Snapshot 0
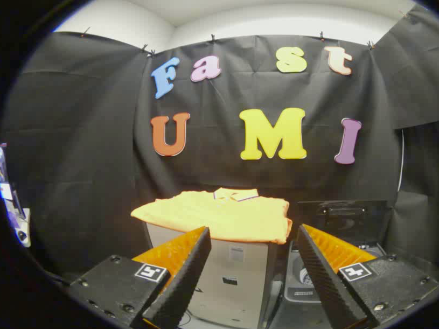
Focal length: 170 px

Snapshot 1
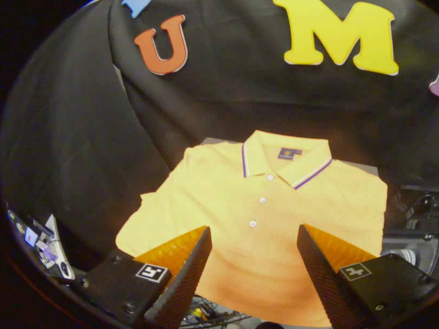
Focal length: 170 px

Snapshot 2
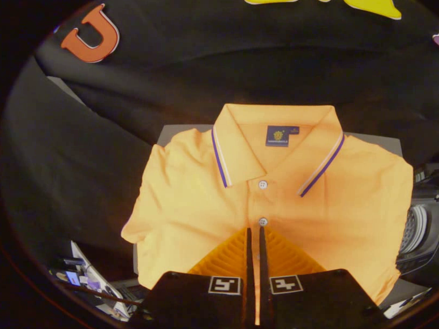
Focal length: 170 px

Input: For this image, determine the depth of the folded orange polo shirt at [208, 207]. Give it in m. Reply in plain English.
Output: In this image, the depth of the folded orange polo shirt at [208, 207] is roughly 0.196m.
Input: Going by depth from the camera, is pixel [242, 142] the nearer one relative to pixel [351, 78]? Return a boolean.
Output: True
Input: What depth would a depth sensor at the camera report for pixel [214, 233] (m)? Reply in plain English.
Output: The z-distance from the camera to pixel [214, 233] is 0.181m.
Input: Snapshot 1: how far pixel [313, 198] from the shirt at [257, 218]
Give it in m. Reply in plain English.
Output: In the real scene, pixel [313, 198] and the shirt at [257, 218] are separated by 0.084m, point to point.
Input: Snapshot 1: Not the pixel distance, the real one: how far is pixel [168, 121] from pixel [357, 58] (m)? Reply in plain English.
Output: The distance of pixel [168, 121] from pixel [357, 58] is about 0.839m.
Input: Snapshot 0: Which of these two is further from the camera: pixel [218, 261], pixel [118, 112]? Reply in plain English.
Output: Checking pixel [218, 261] against pixel [118, 112], the farther from the camera turns out to be pixel [118, 112].
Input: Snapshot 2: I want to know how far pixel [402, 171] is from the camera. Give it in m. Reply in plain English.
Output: The scene depth at pixel [402, 171] is 0.115m.
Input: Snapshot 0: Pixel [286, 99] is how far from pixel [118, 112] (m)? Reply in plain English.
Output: Between pixel [118, 112] and pixel [286, 99], the distance is 1.072m.
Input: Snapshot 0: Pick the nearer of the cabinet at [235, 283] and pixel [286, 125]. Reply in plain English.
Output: Weighing the cabinet at [235, 283] against pixel [286, 125] for camera distance, the nearer is the cabinet at [235, 283].
